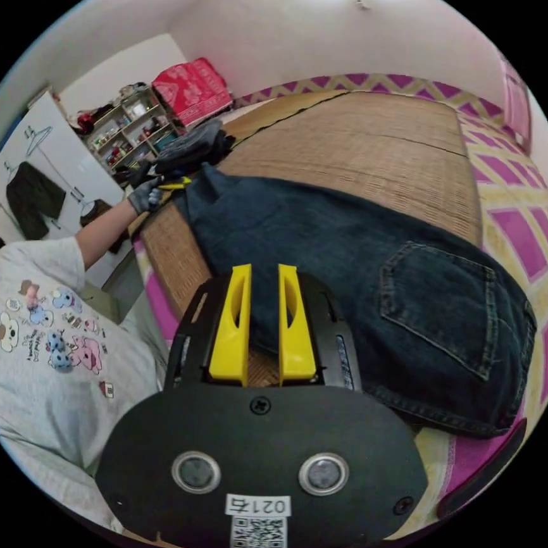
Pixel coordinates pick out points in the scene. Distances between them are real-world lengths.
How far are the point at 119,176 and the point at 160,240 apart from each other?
6.218ft

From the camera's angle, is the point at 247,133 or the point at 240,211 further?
the point at 247,133

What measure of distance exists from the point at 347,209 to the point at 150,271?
18.10 inches

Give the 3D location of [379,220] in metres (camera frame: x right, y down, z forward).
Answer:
(0.159, -0.078, 0.234)

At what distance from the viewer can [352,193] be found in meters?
0.291

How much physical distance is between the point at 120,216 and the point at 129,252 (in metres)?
2.317

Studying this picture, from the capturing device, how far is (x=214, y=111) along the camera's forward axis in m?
1.564

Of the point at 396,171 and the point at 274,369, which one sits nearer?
the point at 274,369

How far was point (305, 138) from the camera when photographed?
488 millimetres

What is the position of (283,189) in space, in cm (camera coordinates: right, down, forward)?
(2.2, -17.7, 34.9)

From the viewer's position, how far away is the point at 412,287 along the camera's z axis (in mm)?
165

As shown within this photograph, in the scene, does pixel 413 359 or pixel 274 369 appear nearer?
pixel 413 359

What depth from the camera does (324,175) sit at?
0.344 m

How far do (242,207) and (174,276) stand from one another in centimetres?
20.6

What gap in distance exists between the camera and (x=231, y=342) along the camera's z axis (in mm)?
70

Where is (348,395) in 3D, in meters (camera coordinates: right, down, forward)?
(0.024, 0.039, 0.047)

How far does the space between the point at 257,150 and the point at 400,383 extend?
27.51 inches

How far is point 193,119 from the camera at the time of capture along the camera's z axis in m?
1.517

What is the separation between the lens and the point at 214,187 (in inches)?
17.74

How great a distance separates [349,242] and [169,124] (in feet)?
9.005

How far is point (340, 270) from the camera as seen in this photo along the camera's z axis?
0.216 m

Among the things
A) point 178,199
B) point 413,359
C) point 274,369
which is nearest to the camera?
point 413,359

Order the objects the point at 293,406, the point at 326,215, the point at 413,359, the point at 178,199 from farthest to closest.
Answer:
the point at 178,199, the point at 326,215, the point at 413,359, the point at 293,406
